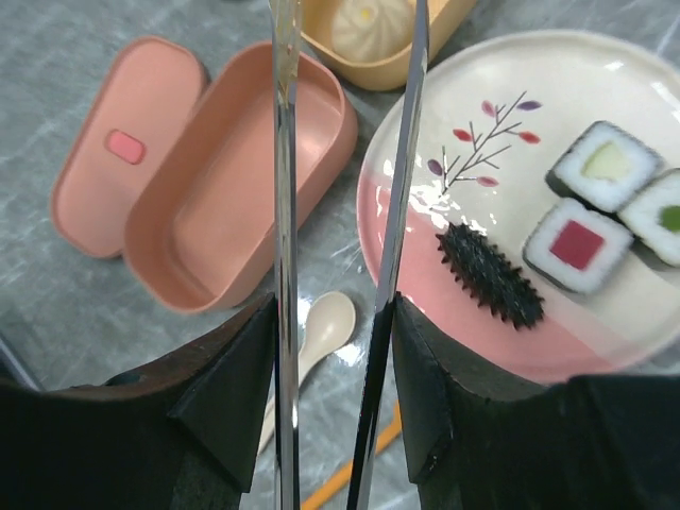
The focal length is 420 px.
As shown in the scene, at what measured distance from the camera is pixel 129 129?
13.81 inches

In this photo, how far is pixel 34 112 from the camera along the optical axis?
0.40 m

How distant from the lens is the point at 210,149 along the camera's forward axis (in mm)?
315

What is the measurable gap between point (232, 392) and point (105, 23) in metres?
0.42

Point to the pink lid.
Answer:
[117, 149]

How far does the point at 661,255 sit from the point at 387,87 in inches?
7.35

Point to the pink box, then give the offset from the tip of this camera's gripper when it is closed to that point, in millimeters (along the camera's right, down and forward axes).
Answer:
(239, 191), offset (-77, -64, 168)

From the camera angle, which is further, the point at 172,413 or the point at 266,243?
the point at 266,243

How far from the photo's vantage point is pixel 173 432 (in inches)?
2.55

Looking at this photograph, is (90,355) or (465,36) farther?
(90,355)

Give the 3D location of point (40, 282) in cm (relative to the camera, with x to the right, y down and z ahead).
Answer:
(-27.9, 2.7, 37.5)

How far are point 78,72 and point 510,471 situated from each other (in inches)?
18.65

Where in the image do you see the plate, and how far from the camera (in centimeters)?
(499, 96), 26.3 centimeters

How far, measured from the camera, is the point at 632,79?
0.24 m

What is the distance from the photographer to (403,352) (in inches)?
4.60

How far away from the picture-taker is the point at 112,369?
34.2cm

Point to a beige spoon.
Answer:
(319, 329)

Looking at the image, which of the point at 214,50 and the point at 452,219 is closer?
the point at 452,219

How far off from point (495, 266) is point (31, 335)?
399mm

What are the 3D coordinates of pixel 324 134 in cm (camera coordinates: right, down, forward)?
(-1.7, -8.4, 29.9)

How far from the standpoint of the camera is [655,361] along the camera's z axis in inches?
9.12
